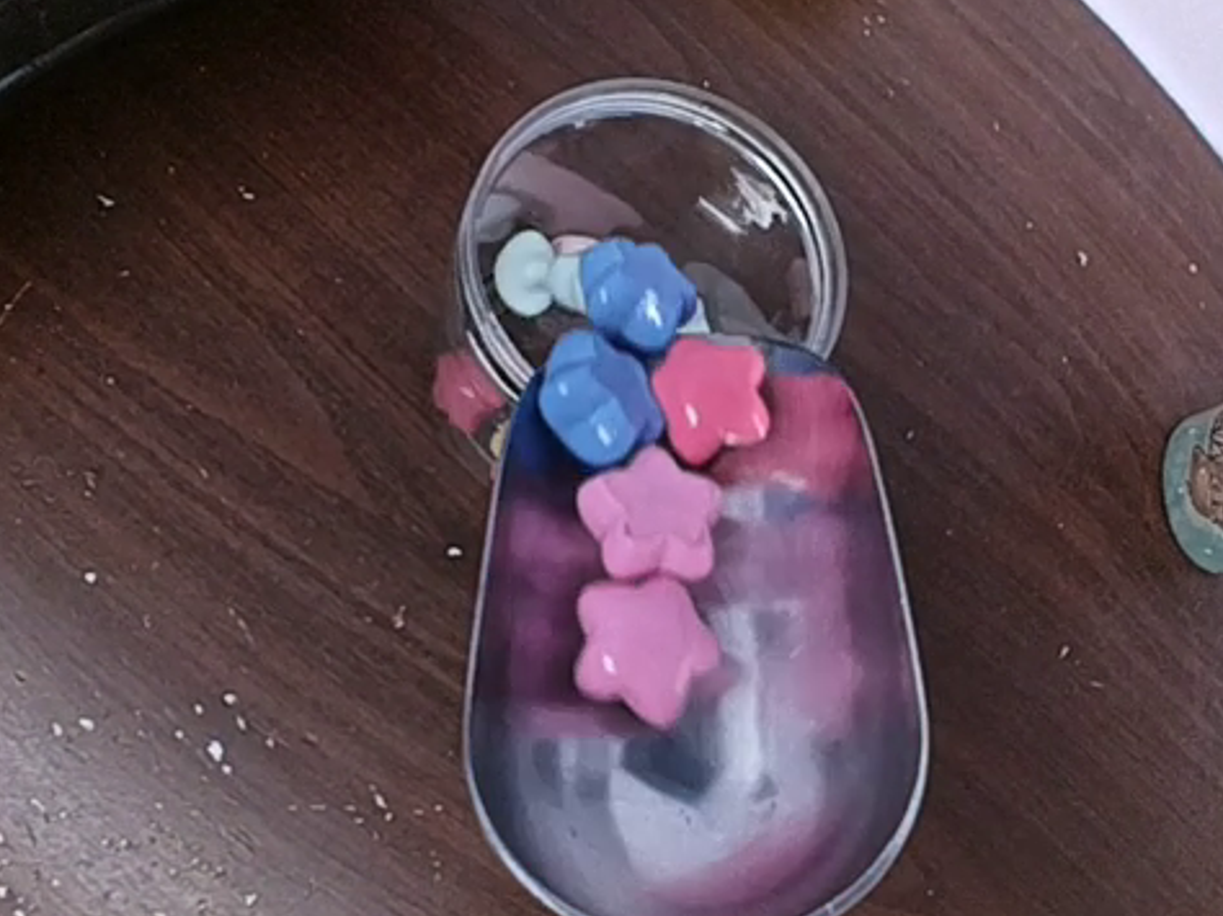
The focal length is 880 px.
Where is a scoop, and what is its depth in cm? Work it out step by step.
Position in the image: (703, 842)
Opposite edges: (473, 792), (925, 711)
Size in pixels = sqrt((925 - 473)^2 + (792 - 711)^2) = 459 px
True size ≈ 6.0 cm
Distance = focal length * true size / size in pixels = 880 * 6.0 / 459 = 11.5 cm
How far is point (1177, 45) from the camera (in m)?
0.382
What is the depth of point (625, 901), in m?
0.097
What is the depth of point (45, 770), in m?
0.197
